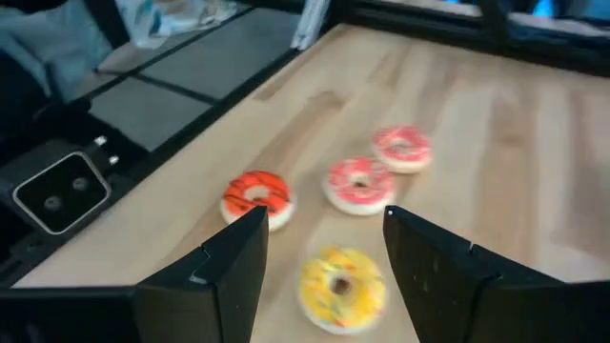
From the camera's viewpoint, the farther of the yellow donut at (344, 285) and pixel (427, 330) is the yellow donut at (344, 285).
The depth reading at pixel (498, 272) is 0.061 meters.
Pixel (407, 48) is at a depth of 0.417 meters.
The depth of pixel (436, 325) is 0.075 meters.
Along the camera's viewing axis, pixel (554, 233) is 0.212 meters out.
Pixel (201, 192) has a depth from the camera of 0.235 meters.
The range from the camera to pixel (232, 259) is 0.068 meters.
